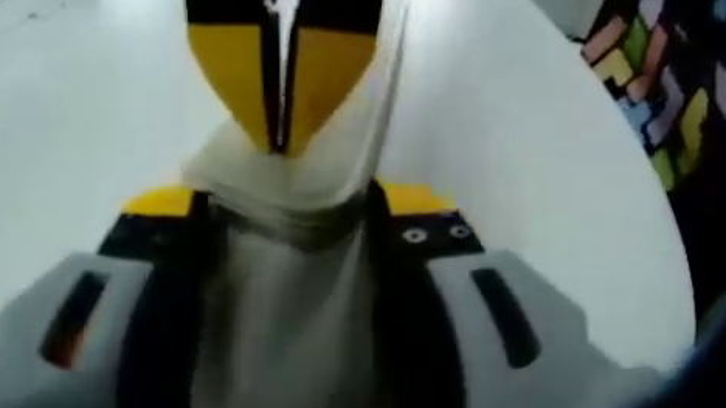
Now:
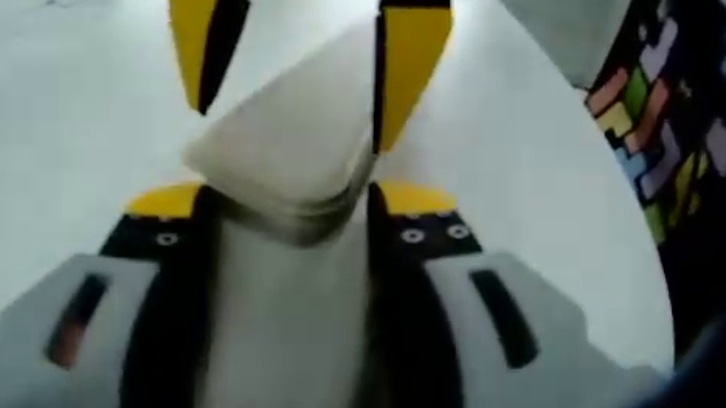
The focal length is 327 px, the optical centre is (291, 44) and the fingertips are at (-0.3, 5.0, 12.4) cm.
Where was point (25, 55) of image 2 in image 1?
[11, 78]
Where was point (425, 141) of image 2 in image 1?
[426, 121]
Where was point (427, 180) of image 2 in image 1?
[431, 163]
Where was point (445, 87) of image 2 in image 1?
[443, 59]
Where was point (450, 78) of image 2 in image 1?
[444, 49]
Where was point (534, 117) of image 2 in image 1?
[536, 82]
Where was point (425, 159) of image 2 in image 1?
[427, 140]
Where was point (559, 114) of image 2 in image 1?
[559, 77]
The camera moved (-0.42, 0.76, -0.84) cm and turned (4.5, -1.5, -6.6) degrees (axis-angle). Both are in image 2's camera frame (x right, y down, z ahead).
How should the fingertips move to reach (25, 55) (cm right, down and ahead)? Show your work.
Same point in image 1: (11, 78)
Lens distortion: too large to triangulate
Estimated depth ≈ 20.0 cm
Right of the camera ≈ -21.7 cm
Down from the camera ≈ 0.9 cm
Offset = (right, down, depth) − fingertips = (-21.7, 0.9, 20.0) − (-0.3, 5.0, 12.4) = (-21.4, -4.1, 7.6) cm
If I closed now, would that point be between the fingertips? no
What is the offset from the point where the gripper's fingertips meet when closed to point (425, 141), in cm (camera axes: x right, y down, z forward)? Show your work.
Same point in image 1: (426, 121)
Lens distortion: too large to triangulate
Estimated depth ≈ 16.7 cm
Right of the camera ≈ 7.5 cm
Down from the camera ≈ 5.5 cm
Offset = (right, down, depth) − fingertips = (7.5, 5.5, 16.7) − (-0.3, 5.0, 12.4) = (7.8, 0.5, 4.3) cm
If I closed now, would that point be between the fingertips? no
